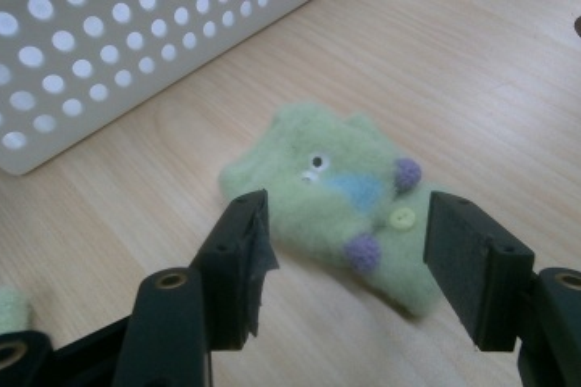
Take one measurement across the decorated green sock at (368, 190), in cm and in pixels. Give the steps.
Real size ≈ 6.3 cm
Edge pixels: (311, 257), (400, 155)
Size in the image = sqrt((400 - 311)^2 + (257 - 155)^2) = 135 px
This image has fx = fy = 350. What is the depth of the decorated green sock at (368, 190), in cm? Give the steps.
Depth = focal length * real size / size in the image = 350 * 6.3 / 135 = 16.3 cm
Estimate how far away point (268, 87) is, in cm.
22.0
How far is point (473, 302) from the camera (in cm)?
7.6
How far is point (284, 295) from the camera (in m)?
0.153
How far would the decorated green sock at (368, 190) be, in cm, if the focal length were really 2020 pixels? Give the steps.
Depth = focal length * real size / size in the image = 2020 * 6.3 / 135 = 94.3 cm
